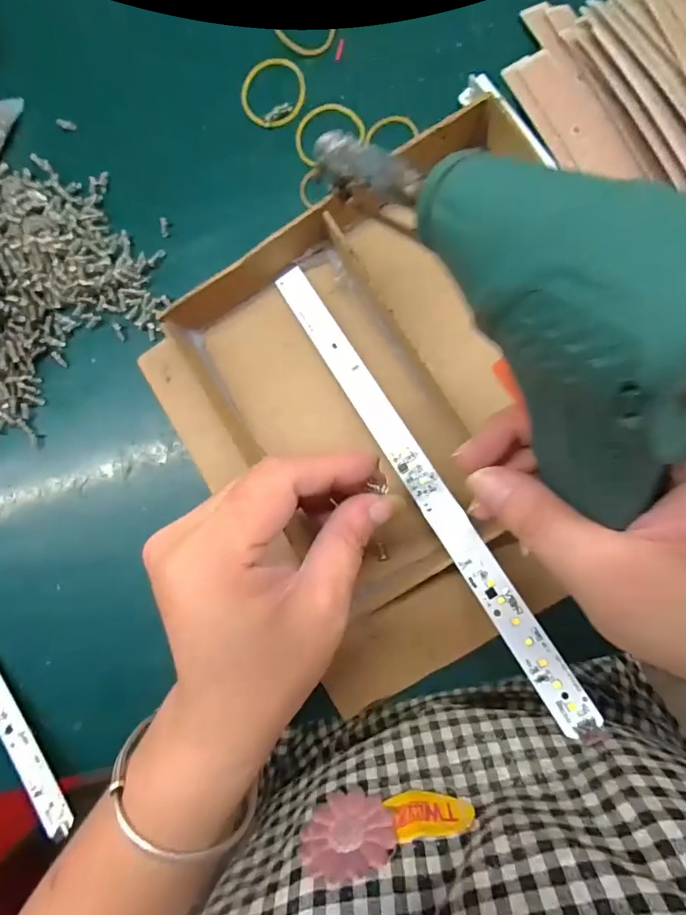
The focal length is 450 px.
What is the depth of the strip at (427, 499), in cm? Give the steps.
Endpoints: (282, 274), (586, 732)
Physical span ≈ 29.2 cm
Apparent span = sqrt((586 - 282)^2 + (732 - 274)^2) = 550 px
Distance = focal length * physical span / apparent span = 450 * 29.2 / 550 = 23.9 cm
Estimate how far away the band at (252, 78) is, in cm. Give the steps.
Endpoints: (272, 58), (272, 128)
Physical span ≈ 4.5 cm
Apparent span = 128 - 58 = 70 px
Distance = focal length * physical span / apparent span = 450 * 4.5 / 70 = 28.9 cm
